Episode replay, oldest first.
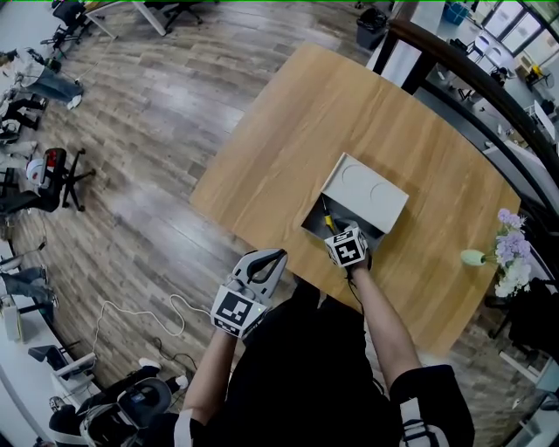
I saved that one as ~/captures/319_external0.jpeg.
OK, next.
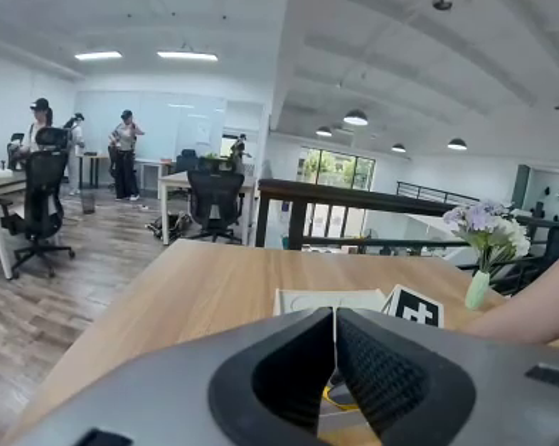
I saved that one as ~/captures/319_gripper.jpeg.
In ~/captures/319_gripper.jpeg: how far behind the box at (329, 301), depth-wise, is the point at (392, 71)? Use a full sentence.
The point at (392, 71) is farther from the camera than the box at (329, 301) by 3.17 meters.
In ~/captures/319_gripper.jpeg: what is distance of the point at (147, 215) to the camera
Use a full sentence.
Relative to the camera, the point at (147, 215) sits at a depth of 3.52 meters.
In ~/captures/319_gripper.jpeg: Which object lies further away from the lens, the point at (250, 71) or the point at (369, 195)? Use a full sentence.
Comparing how far the point at (250, 71) and the point at (369, 195) are from the camera, the farther is the point at (250, 71).
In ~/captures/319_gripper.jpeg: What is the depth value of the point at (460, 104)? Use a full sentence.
The camera is separated from the point at (460, 104) by 3.87 meters.
